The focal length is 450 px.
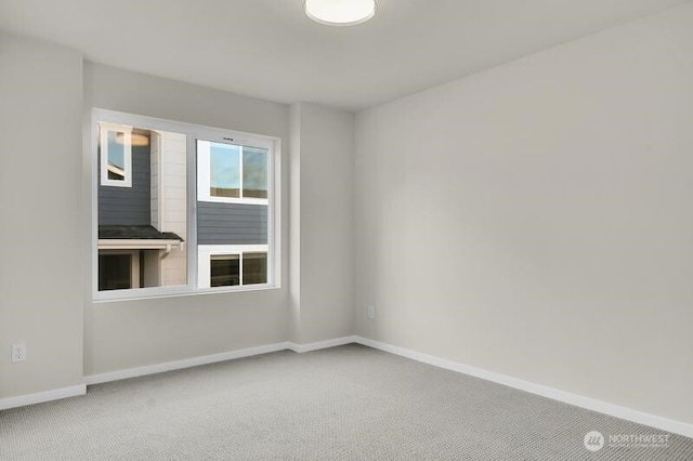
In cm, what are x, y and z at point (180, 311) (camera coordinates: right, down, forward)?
(-150, 73, 403)

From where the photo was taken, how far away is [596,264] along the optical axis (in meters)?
3.05

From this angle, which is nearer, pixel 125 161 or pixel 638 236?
pixel 638 236

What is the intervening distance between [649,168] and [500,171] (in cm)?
106

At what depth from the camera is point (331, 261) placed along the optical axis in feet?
16.0

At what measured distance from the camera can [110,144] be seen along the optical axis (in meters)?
3.80

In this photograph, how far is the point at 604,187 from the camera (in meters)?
3.02

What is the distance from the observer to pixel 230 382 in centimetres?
362

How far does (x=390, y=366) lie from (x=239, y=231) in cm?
200

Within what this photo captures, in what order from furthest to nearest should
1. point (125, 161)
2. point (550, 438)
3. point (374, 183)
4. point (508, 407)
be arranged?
point (374, 183), point (125, 161), point (508, 407), point (550, 438)

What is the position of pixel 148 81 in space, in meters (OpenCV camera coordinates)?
(-1.72, -1.29, 3.88)

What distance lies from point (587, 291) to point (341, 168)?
280cm

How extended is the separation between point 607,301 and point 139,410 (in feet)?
10.7

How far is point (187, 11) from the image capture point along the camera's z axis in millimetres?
2762

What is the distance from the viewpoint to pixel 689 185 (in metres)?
2.65

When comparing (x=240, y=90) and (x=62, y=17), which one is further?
(x=240, y=90)

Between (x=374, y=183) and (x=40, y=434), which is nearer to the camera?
(x=40, y=434)

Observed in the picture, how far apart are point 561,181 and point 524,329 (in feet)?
3.80

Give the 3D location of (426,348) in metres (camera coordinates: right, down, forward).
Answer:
(0.76, 1.13, 4.23)

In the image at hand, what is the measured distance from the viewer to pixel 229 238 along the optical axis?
4.48 m

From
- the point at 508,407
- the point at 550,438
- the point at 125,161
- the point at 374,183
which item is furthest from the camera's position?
the point at 374,183

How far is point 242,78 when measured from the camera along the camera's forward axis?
13.0 feet

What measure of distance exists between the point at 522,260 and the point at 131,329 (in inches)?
128
